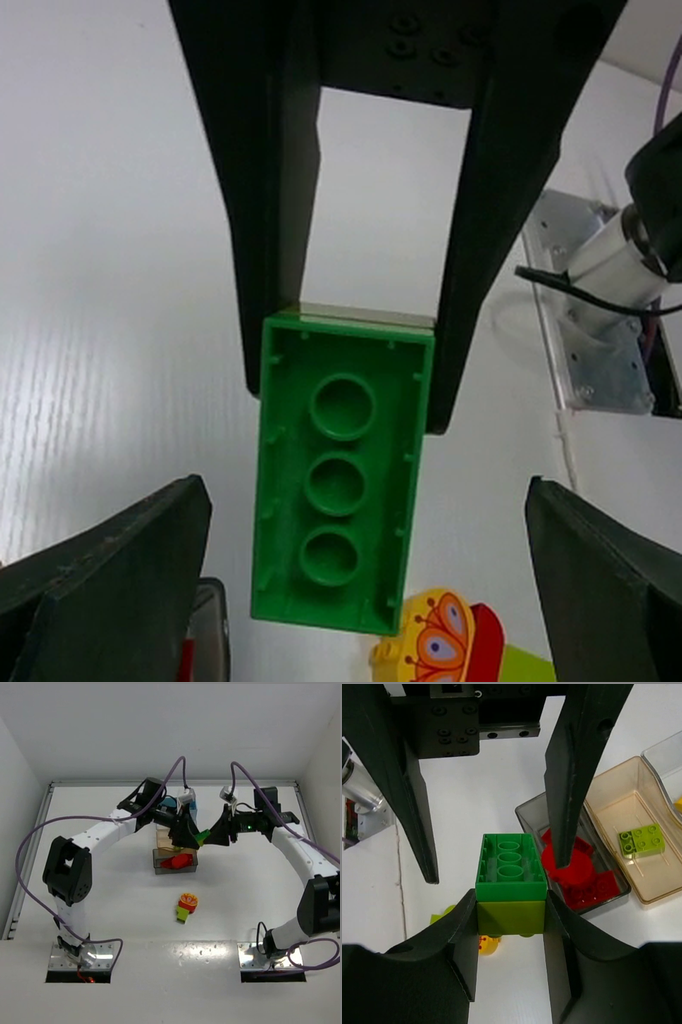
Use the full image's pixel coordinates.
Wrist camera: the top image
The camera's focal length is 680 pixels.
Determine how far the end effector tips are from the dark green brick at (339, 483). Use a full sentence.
The dark green brick at (339, 483) is located 1.4 cm from the end effector's fingertips.
